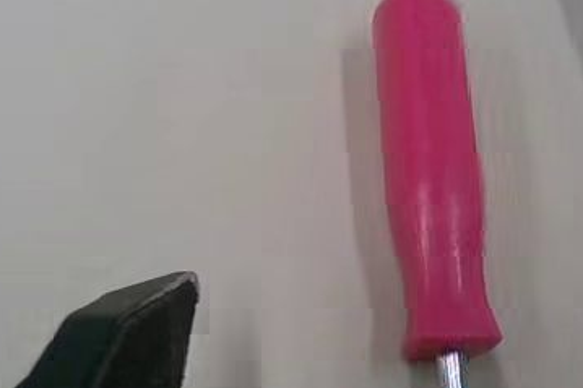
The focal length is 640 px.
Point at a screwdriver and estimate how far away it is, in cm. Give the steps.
Location: (432, 164)
Opposite edges: (408, 307), (486, 298)
Span in pixels = sqrt((486 - 408)**2 + (307 - 298)**2) = 79 px
Physical span ~ 1.6 cm
Distance from the camera = focal length * physical span / span in pixels = 640 * 1.6 / 79 = 13.0 cm
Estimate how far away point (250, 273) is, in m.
0.14
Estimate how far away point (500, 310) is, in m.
0.14
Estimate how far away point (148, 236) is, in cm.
14.3
